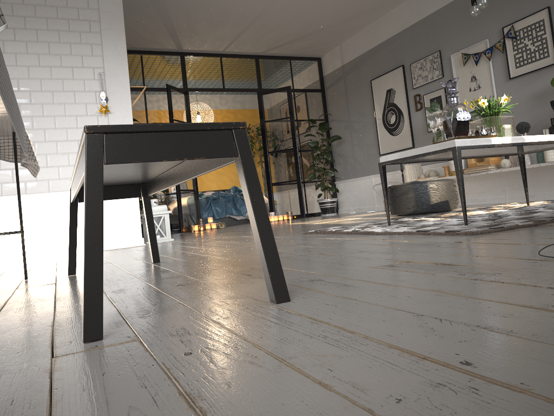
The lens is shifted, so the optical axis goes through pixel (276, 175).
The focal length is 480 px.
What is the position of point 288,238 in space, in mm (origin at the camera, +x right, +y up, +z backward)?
(86, -465, -3545)

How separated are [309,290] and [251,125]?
10200 mm

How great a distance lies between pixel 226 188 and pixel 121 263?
8.07 meters

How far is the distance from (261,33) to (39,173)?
4338 millimetres

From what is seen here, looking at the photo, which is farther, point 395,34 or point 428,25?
point 395,34

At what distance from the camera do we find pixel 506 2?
5.44 meters

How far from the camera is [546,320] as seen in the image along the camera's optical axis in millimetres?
775

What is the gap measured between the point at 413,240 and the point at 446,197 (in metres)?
2.73

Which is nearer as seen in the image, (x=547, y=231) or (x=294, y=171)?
(x=547, y=231)

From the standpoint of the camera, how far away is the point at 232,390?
62 cm

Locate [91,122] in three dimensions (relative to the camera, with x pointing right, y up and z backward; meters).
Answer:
(-1.81, 0.51, -4.66)

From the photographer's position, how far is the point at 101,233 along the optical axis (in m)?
1.02

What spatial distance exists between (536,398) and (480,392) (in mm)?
56

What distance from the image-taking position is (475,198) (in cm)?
604

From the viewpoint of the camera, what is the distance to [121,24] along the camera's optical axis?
4887 millimetres

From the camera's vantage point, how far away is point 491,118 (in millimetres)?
3205

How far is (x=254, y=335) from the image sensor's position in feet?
2.90

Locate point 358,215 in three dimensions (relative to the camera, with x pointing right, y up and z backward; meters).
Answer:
(1.17, -0.57, -6.83)

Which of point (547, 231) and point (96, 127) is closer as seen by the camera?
point (96, 127)

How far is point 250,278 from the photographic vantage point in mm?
1652

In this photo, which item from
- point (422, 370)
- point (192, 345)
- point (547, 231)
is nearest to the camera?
point (422, 370)

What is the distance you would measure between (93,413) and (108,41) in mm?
4757

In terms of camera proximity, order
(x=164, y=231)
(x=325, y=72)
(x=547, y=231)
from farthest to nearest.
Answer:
(x=325, y=72) → (x=164, y=231) → (x=547, y=231)
